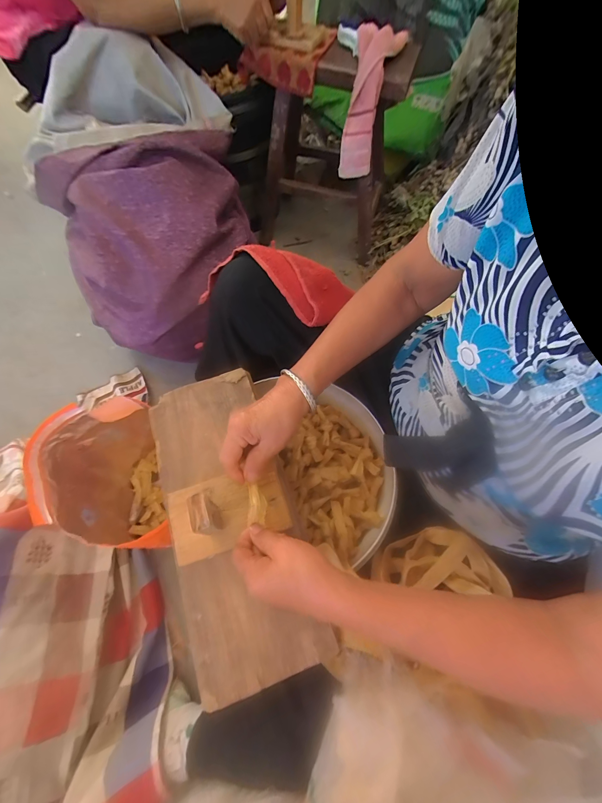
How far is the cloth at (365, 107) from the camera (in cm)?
65.9
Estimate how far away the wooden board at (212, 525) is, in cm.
40.2
